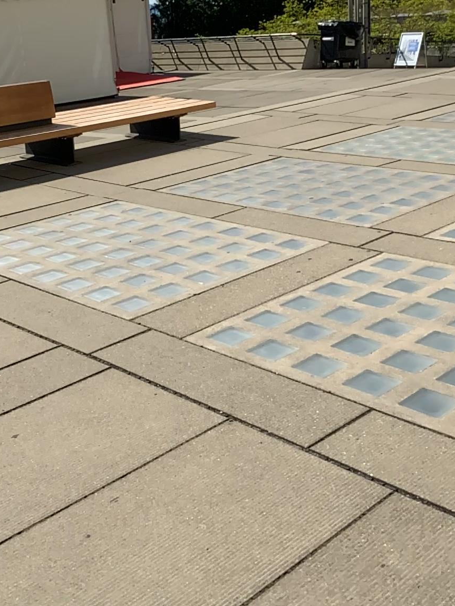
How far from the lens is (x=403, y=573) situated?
7.78ft

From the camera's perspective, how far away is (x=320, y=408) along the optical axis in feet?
10.6

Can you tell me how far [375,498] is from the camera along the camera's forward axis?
2704 millimetres

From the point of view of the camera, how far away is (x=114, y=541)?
2570 mm

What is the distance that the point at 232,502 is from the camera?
2.73 meters

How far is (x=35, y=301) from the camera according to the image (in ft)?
15.0

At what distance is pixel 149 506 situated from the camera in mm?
2733

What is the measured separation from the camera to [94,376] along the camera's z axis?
3676 mm

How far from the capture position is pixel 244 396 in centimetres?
338
